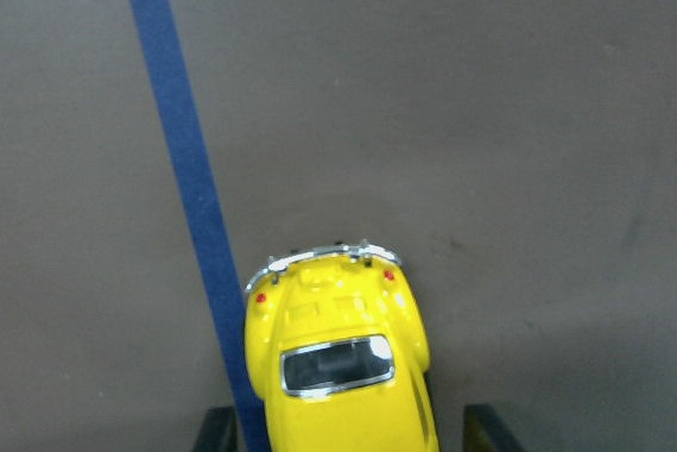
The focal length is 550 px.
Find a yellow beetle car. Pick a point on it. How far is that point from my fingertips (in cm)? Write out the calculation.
Where the fingertips would meet: at (348, 432), depth ≈ 16.0 cm
Yellow beetle car: at (335, 337), depth ≈ 12.8 cm
Ahead = object depth - fingertip depth = 12.8 - 16.0 = -3.2 cm
Right of the fingertips ≈ -0.5 cm
Down from the fingertips ≈ -3.4 cm
Straight-line distance = √(ahead² + right² + down²) = √((-3.2)² + (-0.5)² + (-3.4)²) = 4.7 cm
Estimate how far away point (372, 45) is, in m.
0.143
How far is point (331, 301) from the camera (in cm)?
13.4
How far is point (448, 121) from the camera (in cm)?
14.6
